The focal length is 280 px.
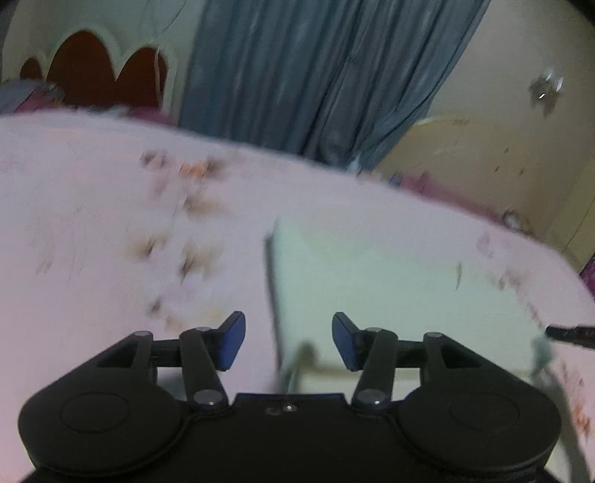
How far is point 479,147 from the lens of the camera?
1463mm

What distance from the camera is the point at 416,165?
5.169 feet

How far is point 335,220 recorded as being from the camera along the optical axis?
14.33 inches

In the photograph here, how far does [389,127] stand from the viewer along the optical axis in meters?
1.40

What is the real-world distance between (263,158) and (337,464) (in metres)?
0.45

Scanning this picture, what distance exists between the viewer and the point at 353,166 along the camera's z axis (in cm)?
145.0

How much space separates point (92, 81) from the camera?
3.690 feet

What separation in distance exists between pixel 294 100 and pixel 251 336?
4.723ft

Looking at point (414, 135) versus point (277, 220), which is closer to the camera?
point (277, 220)

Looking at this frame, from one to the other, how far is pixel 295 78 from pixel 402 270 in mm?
1332

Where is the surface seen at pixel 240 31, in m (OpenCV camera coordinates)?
(-0.263, -1.150, 1.082)

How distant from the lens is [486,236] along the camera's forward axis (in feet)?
1.72

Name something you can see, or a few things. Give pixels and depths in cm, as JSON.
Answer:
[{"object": "bed", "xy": [93, 230], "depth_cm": 22.1}, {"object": "pale cream cloth", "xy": [391, 282], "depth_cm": 29.6}, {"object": "red scalloped headboard", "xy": [93, 74], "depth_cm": 110.1}, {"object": "blue-grey curtain", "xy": [327, 74], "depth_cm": 123.8}]

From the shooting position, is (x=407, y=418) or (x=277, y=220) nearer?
(x=407, y=418)

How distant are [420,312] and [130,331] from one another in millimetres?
274

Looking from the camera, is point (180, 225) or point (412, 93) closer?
point (180, 225)

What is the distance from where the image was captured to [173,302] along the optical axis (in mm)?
198

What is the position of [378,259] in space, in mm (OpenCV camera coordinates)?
(106, 9, 324)
